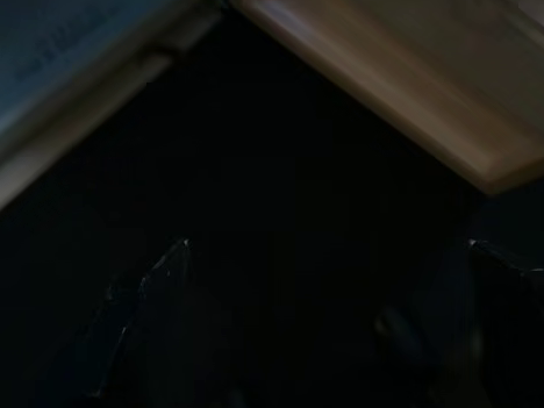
estimated depth of pixel <100, 18>: 61 cm
pixel <464, 122> distance to camera: 62 cm
pixel <164, 16> depth from viewpoint: 67 cm
